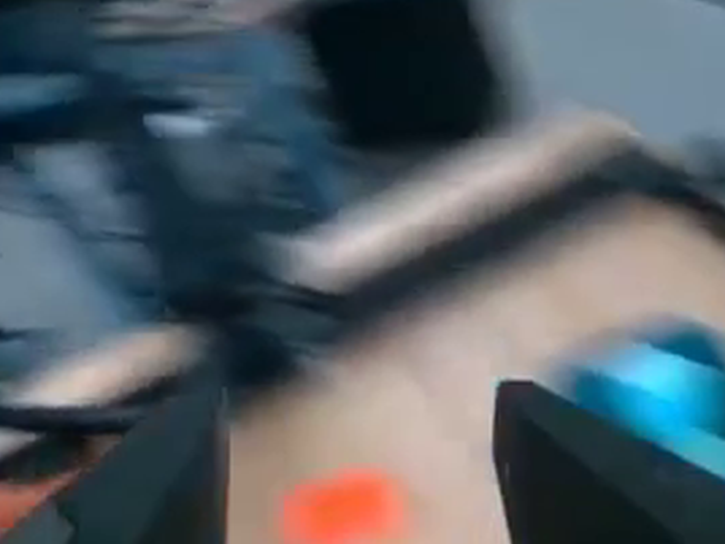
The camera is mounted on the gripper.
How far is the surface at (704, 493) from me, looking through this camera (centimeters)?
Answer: ~8 centimeters
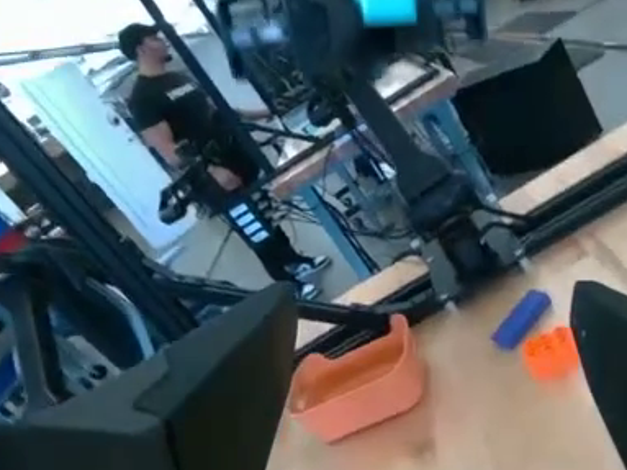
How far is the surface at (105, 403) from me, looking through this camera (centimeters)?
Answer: ~6 centimeters
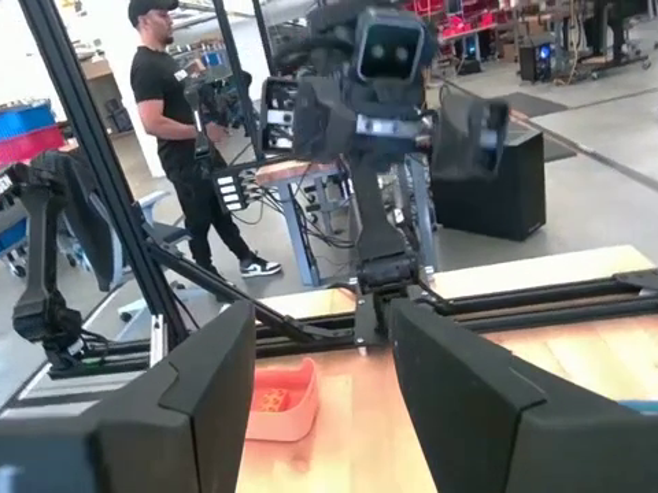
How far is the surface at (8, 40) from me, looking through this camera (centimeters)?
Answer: ~431 centimeters
